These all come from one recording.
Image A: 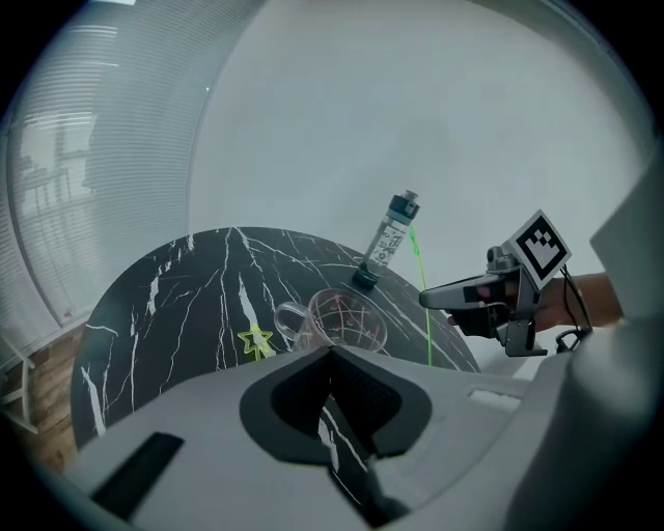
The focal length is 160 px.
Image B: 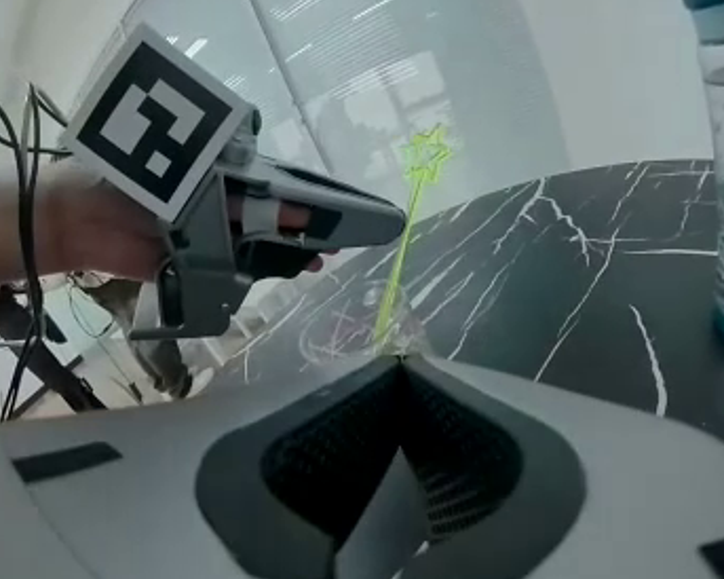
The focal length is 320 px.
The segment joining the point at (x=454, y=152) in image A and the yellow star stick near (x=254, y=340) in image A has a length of 34.4 inches.
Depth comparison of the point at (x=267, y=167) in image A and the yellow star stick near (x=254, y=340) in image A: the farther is the point at (x=267, y=167) in image A.
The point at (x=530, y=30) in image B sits 30.7 inches from the camera.
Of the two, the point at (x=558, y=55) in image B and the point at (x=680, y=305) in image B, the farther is the point at (x=558, y=55) in image B.
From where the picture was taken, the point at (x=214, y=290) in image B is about 6.9 inches away.
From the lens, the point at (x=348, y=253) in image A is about 23.3 inches away.
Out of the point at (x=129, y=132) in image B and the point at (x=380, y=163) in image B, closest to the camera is the point at (x=129, y=132) in image B.
